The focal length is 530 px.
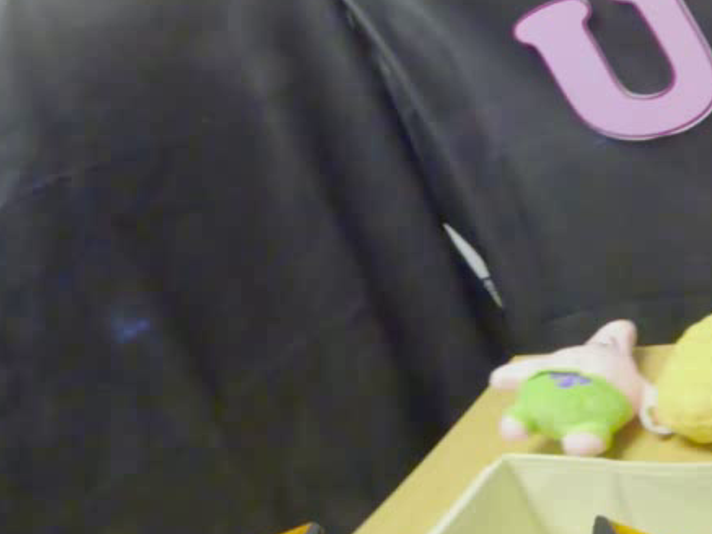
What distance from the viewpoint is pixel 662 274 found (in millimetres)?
819

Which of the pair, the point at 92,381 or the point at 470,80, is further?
the point at 470,80

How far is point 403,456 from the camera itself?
0.801 meters

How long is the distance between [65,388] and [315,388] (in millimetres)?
357

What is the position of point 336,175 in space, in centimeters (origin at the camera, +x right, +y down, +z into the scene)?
(-3.8, -18.3, 91.7)

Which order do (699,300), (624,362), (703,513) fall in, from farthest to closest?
(699,300) → (624,362) → (703,513)

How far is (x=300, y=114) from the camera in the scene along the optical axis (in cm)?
87.7

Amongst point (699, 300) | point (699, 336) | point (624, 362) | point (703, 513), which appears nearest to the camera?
point (703, 513)

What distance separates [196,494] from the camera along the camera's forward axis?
2.016ft

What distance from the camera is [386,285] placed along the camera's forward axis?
922 millimetres

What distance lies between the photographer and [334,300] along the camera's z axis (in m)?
0.816

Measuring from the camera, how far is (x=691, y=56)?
62.4 cm

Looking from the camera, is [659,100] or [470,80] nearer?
[659,100]

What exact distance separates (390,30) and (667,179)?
2.027ft

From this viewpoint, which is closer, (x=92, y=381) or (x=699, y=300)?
(x=92, y=381)

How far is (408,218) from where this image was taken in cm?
95.0

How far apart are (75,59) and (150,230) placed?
0.346 meters

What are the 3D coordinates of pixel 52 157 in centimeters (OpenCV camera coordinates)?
(-42.2, -18.1, 63.6)

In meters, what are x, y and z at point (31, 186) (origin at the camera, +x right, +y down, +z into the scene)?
(-0.437, -0.133, 0.612)

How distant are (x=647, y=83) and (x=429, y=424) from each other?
28.90 inches

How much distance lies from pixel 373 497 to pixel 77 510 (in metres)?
0.448

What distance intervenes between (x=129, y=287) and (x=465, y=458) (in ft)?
1.724

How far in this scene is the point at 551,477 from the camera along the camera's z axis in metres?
0.335
